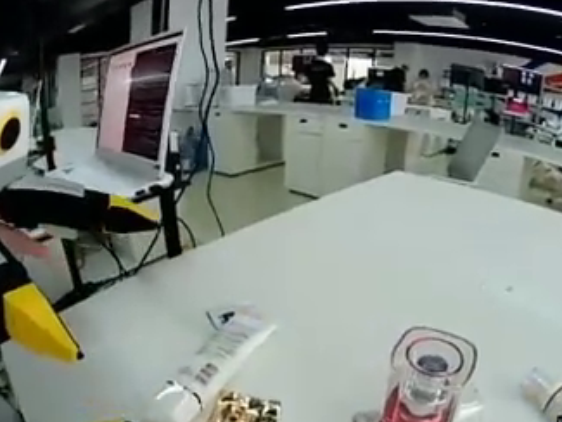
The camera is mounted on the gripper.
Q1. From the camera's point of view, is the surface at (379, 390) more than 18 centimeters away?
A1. yes

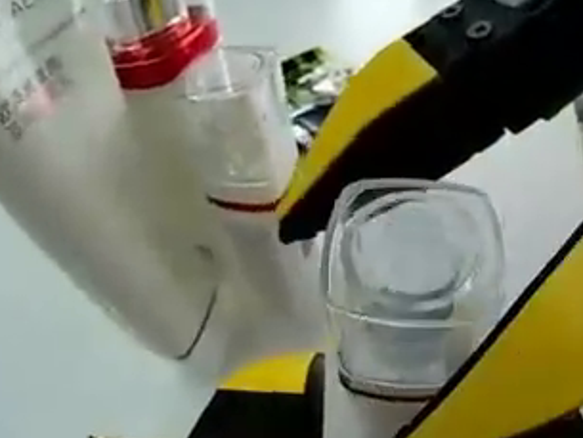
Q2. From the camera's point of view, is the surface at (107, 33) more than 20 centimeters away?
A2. no

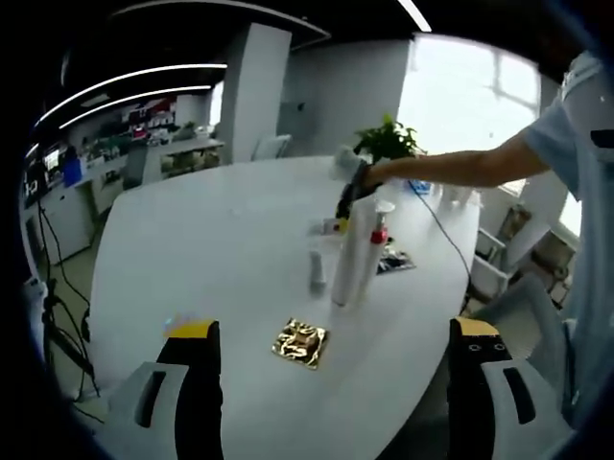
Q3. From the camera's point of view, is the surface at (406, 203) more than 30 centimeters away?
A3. yes

